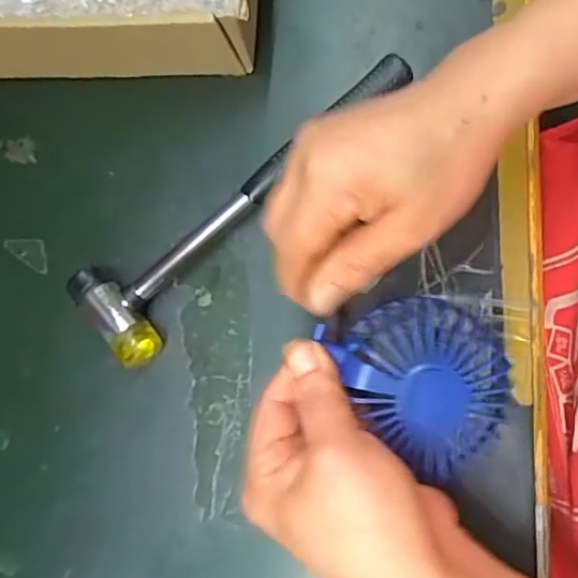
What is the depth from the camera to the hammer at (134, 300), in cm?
36.1
